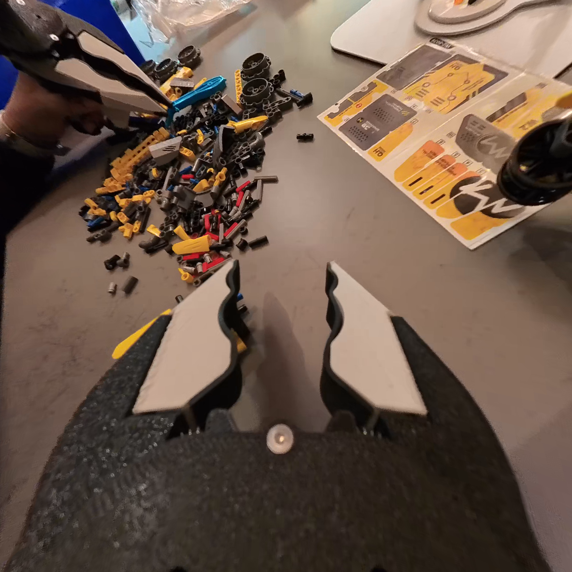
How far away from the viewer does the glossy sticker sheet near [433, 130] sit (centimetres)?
18.8

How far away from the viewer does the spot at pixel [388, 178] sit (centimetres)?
18.6

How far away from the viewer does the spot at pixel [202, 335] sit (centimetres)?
8.3

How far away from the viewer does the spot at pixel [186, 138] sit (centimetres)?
27.4

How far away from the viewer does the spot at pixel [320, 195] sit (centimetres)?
20.1

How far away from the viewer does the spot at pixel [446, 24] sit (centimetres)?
21.9

